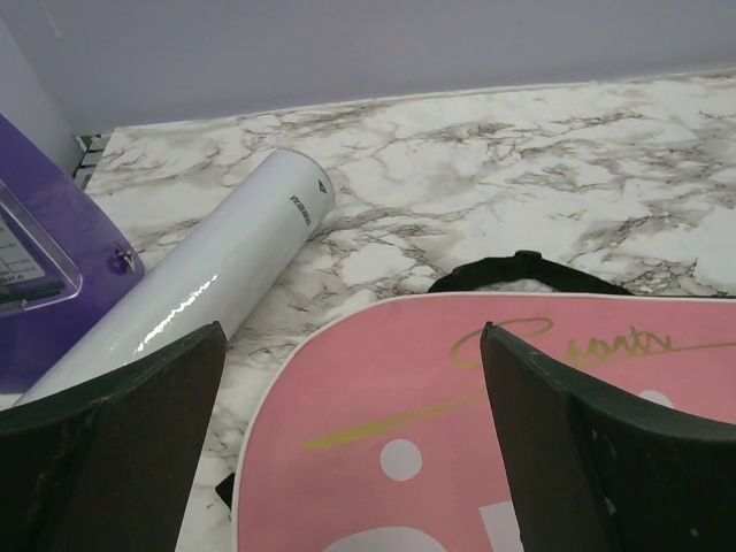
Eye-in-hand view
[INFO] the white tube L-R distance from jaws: left 8.5 centimetres
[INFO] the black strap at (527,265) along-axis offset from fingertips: 14.3 centimetres
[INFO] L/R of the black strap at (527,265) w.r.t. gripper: right
